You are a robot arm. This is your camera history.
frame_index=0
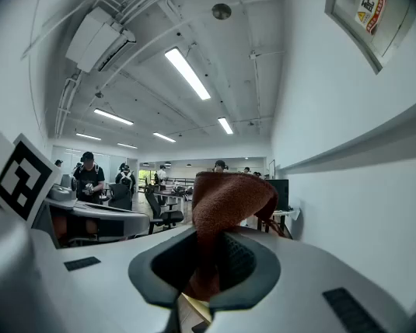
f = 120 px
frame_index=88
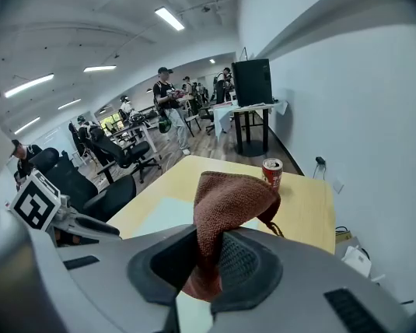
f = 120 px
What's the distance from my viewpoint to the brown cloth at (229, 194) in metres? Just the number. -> 0.10
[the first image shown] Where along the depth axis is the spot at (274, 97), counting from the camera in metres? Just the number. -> 2.35
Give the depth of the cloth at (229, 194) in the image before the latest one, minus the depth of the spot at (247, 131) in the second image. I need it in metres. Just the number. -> -1.86
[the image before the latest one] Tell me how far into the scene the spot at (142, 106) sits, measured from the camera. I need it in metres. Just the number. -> 3.28
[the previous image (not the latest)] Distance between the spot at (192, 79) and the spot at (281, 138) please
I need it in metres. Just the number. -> 2.36
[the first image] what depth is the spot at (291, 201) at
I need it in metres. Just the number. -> 2.13
